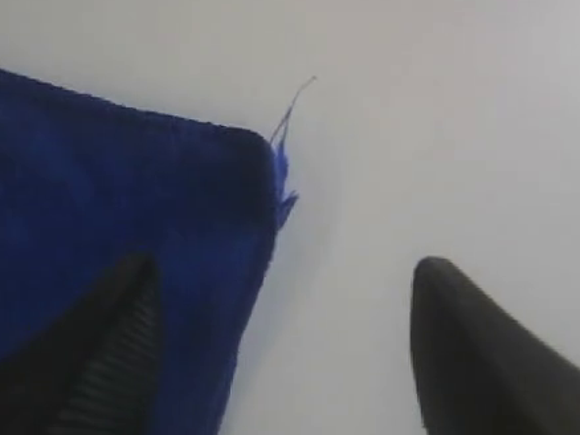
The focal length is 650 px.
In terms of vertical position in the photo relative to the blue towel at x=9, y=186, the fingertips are further down.
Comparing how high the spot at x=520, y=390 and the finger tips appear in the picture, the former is lower.
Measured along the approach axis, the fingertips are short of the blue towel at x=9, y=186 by 4in.
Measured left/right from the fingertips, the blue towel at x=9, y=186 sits 4in to the left.
